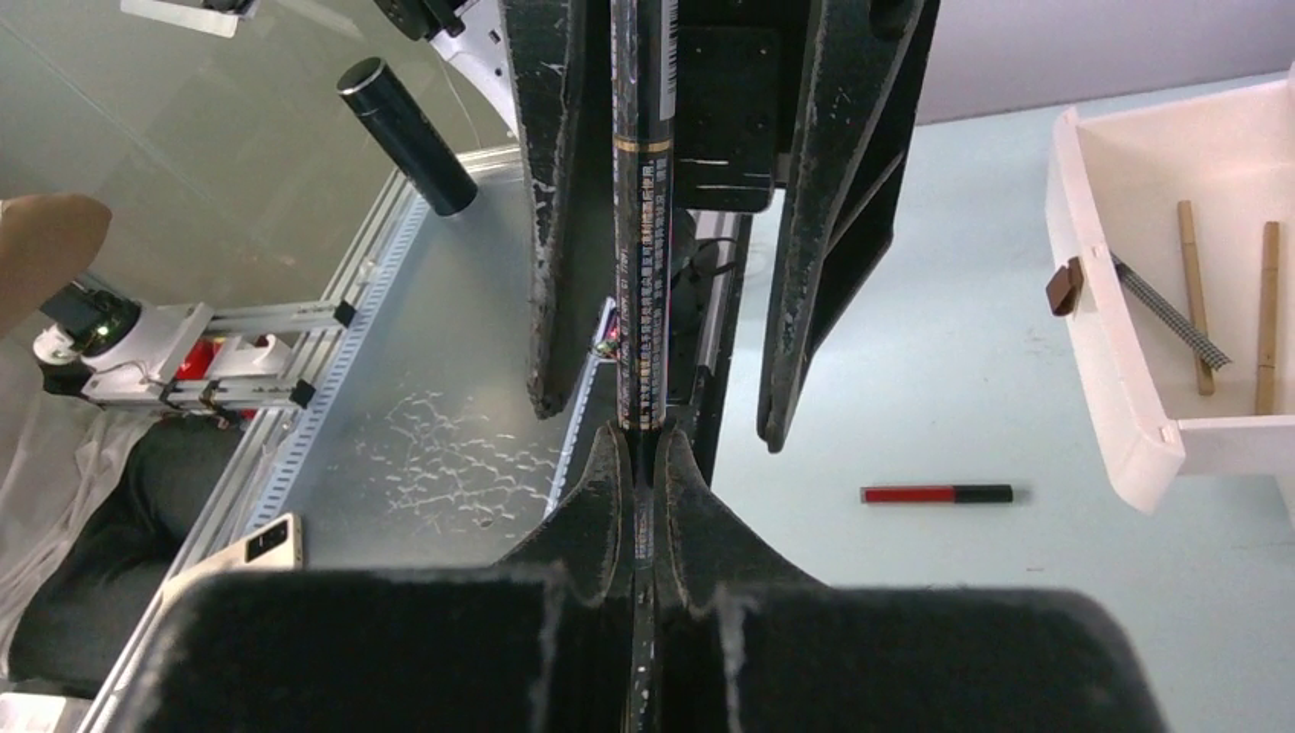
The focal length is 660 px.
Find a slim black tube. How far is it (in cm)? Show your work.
Pixel: (370, 90)
Endpoints: (388, 152), (428, 121)
Apparent span = √((428 − 388)² + (152 − 121)²) = 51 px
Real span ≈ 6.3 cm
Distance from the camera = focal length × real span / apparent span = 660 × 6.3 / 51 = 81.5 cm
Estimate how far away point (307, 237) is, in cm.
167.4
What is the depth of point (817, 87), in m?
0.116
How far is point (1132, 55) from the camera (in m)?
0.652
